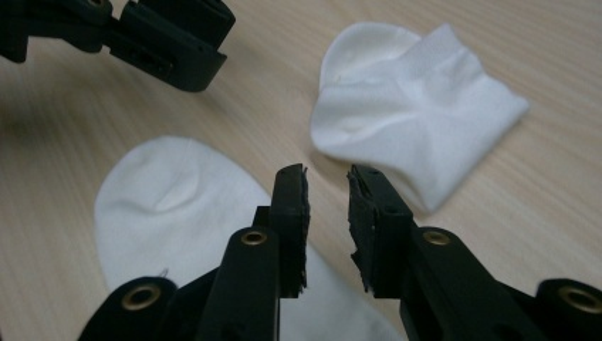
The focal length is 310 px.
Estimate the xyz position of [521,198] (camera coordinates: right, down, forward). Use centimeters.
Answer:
(10.3, 1.3, 14.2)

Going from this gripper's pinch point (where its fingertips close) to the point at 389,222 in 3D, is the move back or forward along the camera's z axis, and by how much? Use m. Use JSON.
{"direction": "back", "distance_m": 0.041}

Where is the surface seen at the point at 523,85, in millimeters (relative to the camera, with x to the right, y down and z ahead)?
(124, -47, 171)

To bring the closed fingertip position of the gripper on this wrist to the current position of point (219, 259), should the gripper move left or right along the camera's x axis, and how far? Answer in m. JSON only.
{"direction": "left", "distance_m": 0.045}

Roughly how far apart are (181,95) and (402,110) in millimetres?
128

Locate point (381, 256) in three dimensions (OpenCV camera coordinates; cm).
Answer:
(1.9, 2.0, 7.2)

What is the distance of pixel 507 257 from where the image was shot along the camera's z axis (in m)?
0.13

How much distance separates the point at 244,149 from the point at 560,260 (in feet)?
0.50

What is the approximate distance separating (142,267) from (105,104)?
109mm

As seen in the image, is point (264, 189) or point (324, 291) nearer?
point (324, 291)

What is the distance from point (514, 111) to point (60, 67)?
0.900 feet

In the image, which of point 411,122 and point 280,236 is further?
point 411,122

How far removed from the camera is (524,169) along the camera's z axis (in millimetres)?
148

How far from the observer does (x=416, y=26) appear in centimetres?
19.8

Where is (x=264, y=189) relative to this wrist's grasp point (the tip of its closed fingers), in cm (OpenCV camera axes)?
(-2.6, 0.3, 4.0)

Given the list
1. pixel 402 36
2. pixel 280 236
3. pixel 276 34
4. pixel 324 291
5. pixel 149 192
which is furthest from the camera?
pixel 276 34

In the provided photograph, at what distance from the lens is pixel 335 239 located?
140 millimetres

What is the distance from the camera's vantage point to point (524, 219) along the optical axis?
0.451 ft

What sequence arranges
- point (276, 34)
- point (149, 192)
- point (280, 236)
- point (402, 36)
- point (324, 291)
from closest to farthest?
1. point (280, 236)
2. point (324, 291)
3. point (149, 192)
4. point (402, 36)
5. point (276, 34)

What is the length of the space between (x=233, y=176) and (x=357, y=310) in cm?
8.3

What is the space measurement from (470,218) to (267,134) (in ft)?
0.35

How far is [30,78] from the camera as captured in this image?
7.98 inches

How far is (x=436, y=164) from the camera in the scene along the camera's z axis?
140 mm

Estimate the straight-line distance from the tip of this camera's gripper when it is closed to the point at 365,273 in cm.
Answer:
4.0

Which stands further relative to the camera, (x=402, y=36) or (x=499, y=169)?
(x=402, y=36)

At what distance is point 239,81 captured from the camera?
187mm

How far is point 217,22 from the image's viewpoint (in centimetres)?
14.6
